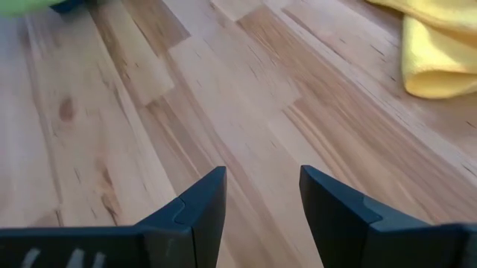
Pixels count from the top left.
pointing at the yellow towel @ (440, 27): required horizontal and vertical move
(1) right by 142 mm, up by 68 mm
(2) left by 142 mm, up by 68 mm
(3) left by 142 mm, down by 68 mm
(4) right by 142 mm, down by 68 mm
Answer: (1) right by 142 mm, up by 68 mm
how far is the yellow towel in front of gripper along the direction its pointing
(1) 107 mm
(2) 73 mm
Answer: (1) 107 mm
